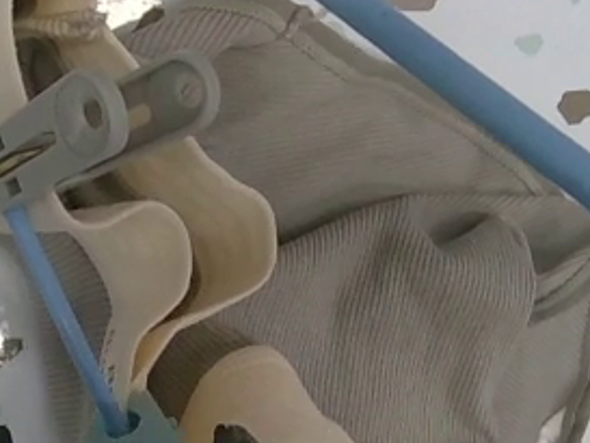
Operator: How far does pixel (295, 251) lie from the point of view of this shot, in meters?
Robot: Looks like 0.233 m.
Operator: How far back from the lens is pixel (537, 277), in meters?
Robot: Around 0.280 m.
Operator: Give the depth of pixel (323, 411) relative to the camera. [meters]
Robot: 0.234 m, roughly.
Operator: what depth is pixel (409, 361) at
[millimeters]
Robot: Somewhere near 242 mm.
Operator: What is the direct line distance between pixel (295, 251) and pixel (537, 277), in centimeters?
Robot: Close to 9.0 cm.
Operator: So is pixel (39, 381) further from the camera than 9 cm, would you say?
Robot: yes
